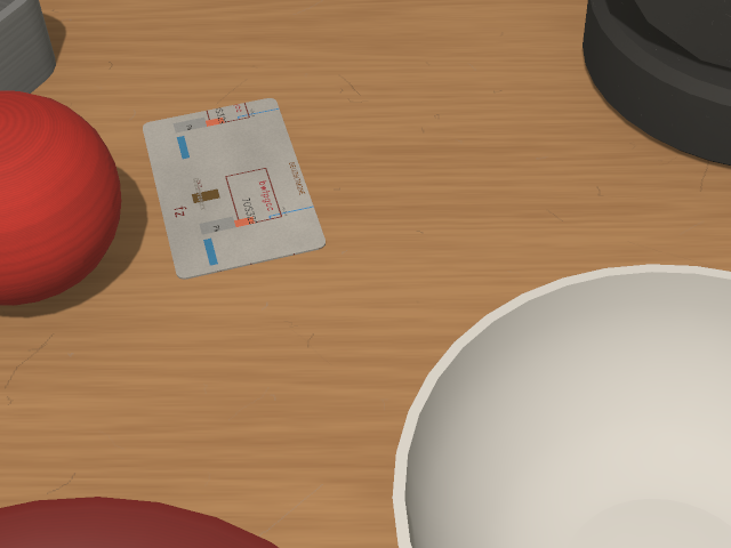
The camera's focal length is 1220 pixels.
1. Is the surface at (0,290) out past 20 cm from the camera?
yes
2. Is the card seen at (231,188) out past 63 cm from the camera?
no
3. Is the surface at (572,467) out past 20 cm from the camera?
yes
